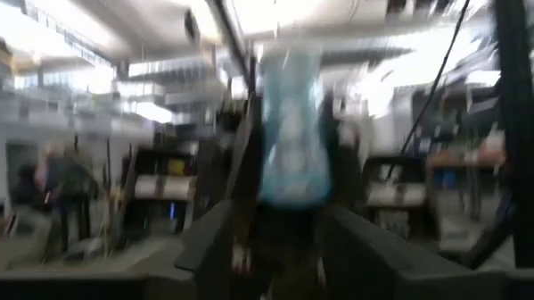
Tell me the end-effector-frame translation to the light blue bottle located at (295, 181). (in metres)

Right: 0.006 metres / up: 0.013 metres / back: 0.000 metres

